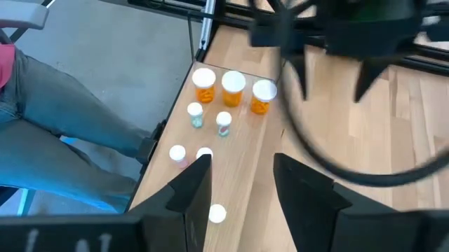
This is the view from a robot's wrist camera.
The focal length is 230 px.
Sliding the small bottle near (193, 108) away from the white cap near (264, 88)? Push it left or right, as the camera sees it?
left
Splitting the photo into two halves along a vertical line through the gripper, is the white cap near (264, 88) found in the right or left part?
right
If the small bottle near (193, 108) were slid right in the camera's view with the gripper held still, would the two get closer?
yes
